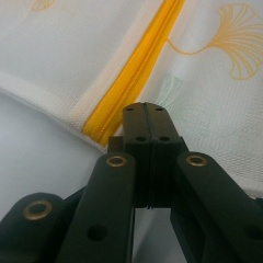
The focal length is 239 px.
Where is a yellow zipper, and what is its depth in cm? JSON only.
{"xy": [135, 68], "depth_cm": 12.0}
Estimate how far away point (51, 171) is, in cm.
10.3
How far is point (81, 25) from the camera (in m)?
0.14
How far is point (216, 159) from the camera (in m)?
0.10
